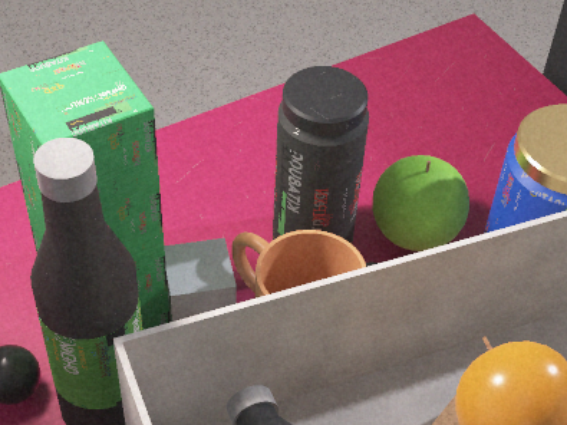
(1) Can you tell me whether pixel (323,272) or pixel (178,142) is closer to the camera?
Solution: pixel (323,272)
(2) Checking: how far is pixel (96,365) from my camera right now in cm? Leave out the unit.
Solution: 62.6
(3) Give me the range from the camera to pixel (475,127). Give it in cm. Leave out the unit.
Solution: 91.2
(4) What's the depth of pixel (454,303) in this frame in cm? Leave out the unit.
Solution: 70.6
